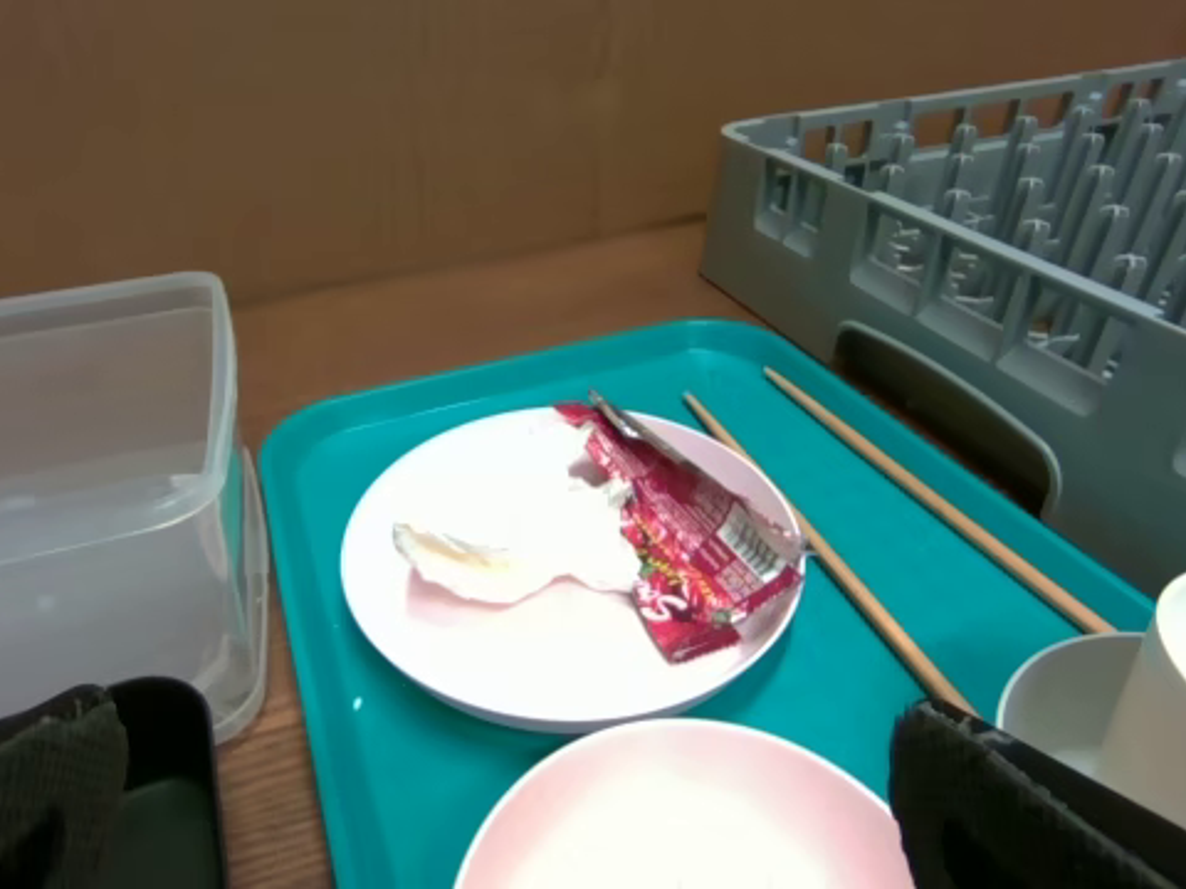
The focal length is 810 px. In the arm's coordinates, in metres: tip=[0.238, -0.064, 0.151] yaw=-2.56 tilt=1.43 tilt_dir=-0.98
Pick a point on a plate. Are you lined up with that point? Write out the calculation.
Plate: pixel (549, 665)
Where the gripper would land if it went straight down: below the image
Offset right in the image ~ 0.009 m
Offset up in the image ~ 0.143 m
Image right, in the arm's axes = (cos(yaw), sin(yaw)) = (cos(-2.56), sin(-2.56)) = (-0.836, -0.549)
Image up, in the arm's axes = (-sin(yaw), cos(yaw)) = (0.549, -0.836)
Move = offset right * image right + offset up * image up = 0.009 * (-0.836, -0.549) + 0.143 * (0.549, -0.836) = (0.071, -0.124) m
Goal = tip + move = (0.238, -0.064) + (0.071, -0.124) = (0.309, -0.188) m
Distance to move = sqrt(0.071**2 + (-0.124)**2) = 0.143 m
Lined up (within 0.02 m)? 0.143 >= 0.02, so no
